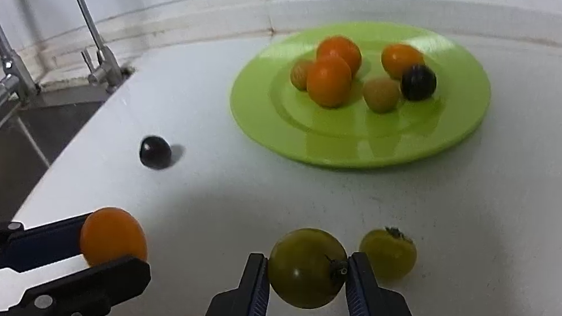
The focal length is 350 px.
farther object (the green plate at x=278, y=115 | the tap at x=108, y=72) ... tap
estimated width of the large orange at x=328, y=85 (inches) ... 1.4
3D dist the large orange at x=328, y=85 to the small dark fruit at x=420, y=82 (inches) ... 2.8
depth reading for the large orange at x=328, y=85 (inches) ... 10.2
